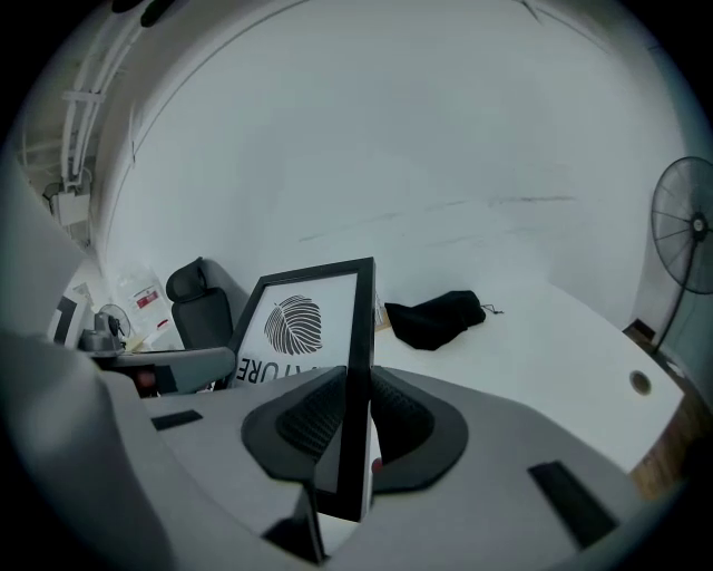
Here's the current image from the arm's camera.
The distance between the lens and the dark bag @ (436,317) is 42 centimeters.
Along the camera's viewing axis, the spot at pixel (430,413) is 6 centimeters out.
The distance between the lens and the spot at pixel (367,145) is 40 centimeters.
